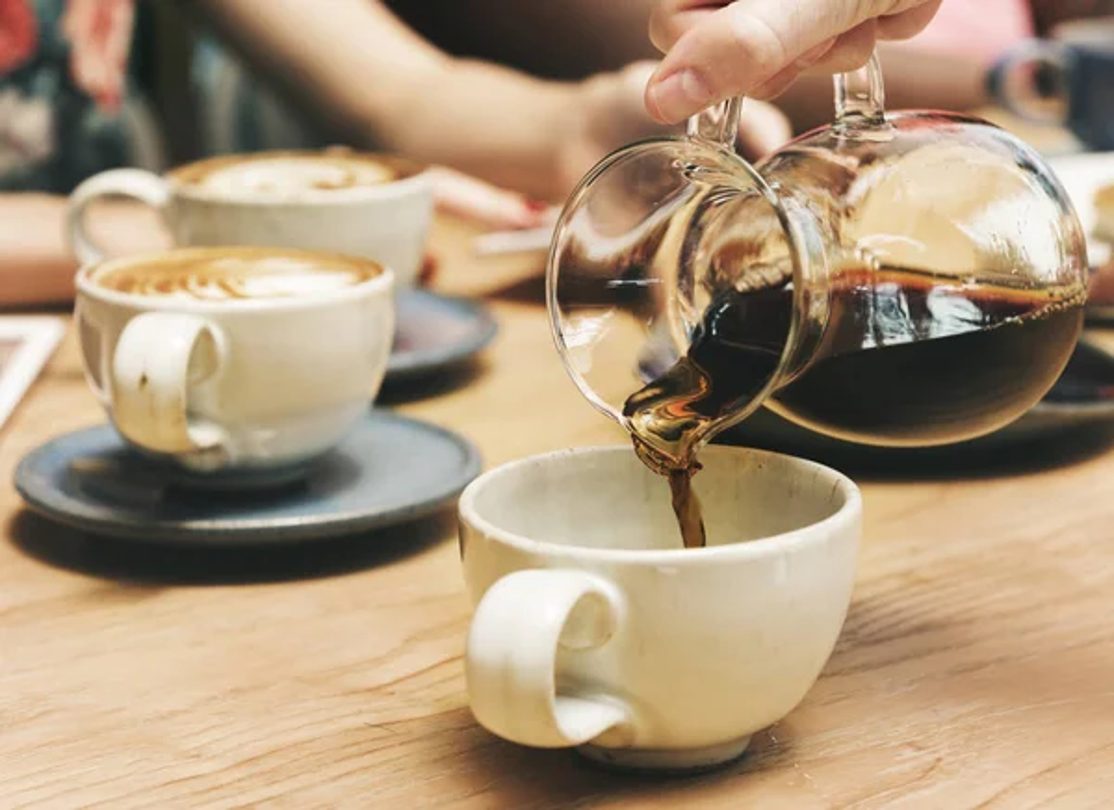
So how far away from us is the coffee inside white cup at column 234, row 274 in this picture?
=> 725 mm
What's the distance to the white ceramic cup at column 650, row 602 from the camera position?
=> 544 mm
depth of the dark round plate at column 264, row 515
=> 706 mm
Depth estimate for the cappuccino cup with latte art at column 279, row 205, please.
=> 860 mm
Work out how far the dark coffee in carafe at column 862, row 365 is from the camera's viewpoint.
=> 624 mm
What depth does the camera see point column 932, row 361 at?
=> 624 mm
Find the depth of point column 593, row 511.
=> 615 mm
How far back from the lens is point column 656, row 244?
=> 639 mm
